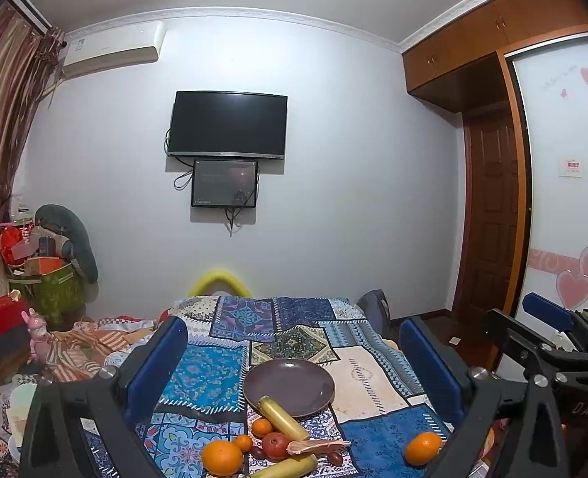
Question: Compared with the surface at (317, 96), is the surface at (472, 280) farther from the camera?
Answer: Yep

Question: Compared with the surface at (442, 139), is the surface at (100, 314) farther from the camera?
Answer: Nope

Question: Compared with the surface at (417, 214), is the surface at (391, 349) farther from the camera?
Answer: Nope

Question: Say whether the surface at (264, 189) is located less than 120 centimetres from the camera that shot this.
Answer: Nope

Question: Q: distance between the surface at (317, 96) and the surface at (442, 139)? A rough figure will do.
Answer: About 122 centimetres

